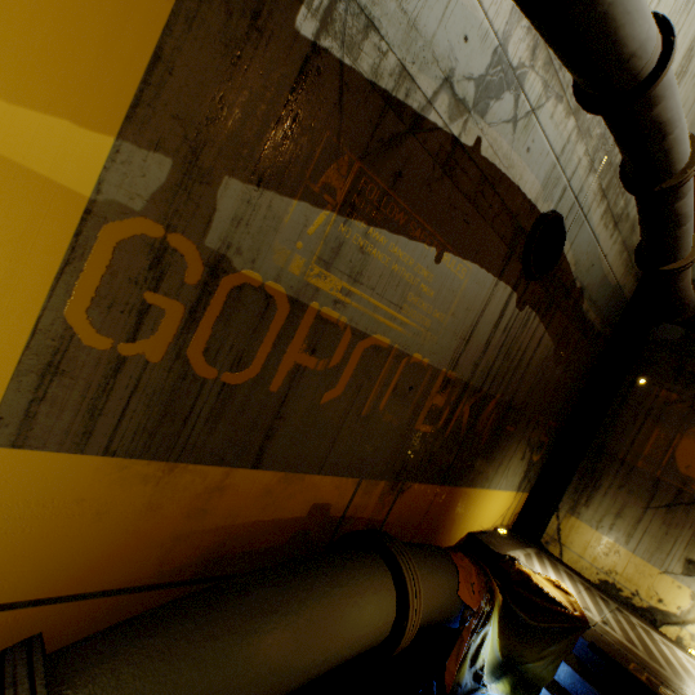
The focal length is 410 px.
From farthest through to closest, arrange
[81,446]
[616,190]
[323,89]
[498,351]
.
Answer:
[616,190]
[498,351]
[323,89]
[81,446]

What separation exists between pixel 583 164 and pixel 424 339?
10.0ft

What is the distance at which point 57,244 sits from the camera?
84.5 inches

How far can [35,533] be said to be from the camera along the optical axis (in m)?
2.53

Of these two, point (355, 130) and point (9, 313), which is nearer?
point (9, 313)

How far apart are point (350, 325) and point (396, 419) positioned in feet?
4.47

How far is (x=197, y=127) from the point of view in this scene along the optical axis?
2346 mm

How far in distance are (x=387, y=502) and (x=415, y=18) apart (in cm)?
450

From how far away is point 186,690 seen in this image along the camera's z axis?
2051mm

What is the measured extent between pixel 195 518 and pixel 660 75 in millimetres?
4557

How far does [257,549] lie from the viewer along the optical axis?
3.72 meters

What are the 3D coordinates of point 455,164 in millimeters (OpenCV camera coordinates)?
(961, -1601, 3621)

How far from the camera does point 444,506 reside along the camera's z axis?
5691 millimetres

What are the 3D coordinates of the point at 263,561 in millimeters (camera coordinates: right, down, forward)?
(-767, 1991, 3818)

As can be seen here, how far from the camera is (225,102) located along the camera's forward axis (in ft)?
7.83

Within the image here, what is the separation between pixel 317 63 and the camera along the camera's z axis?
262cm

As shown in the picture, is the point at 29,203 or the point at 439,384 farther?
the point at 439,384

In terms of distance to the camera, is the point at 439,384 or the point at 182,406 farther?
the point at 439,384

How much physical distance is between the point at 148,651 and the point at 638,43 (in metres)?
4.46

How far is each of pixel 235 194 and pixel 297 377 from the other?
1423mm

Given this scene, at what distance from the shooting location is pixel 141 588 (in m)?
3.11

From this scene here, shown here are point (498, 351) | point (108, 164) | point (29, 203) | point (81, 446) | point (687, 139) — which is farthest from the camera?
point (498, 351)

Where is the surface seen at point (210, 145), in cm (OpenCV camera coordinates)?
(-76, -114, 241)
